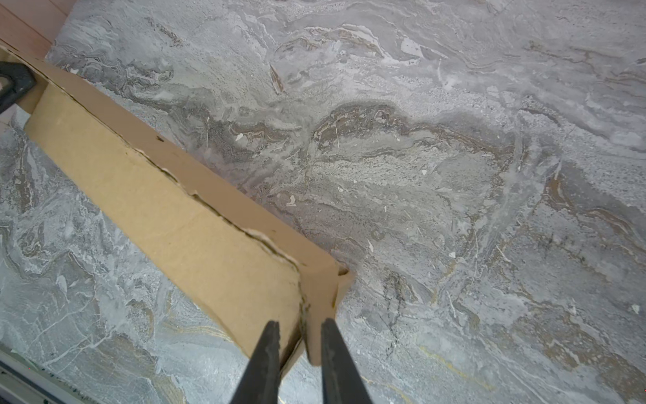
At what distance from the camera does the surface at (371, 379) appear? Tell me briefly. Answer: 270 mm.
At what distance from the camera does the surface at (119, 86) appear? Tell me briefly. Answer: 409 mm.
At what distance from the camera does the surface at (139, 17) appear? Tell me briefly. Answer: 443 mm.
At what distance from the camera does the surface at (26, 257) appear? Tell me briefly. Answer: 356 mm.
